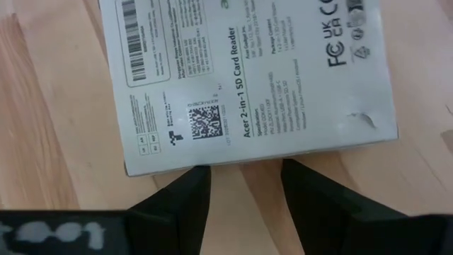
Prompt: Up or down, and how much, to bring the fingers in line with the flat white printed packet in the wrist camera picture?
Response: 4.4 centimetres up in the wrist view.

Prompt: How much do the fingers need to go left or right to get in line with the flat white printed packet?
Response: Close to 0.3 centimetres to the left.

Prompt: distance camera the flat white printed packet
Response: It's 8.9 centimetres away.

